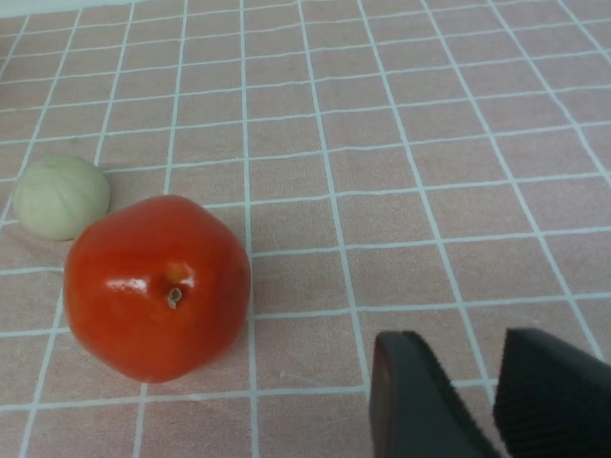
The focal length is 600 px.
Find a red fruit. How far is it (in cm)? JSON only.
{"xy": [156, 270], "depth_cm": 22.8}
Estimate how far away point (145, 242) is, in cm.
23.5
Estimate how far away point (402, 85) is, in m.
0.403
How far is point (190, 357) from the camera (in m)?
0.237
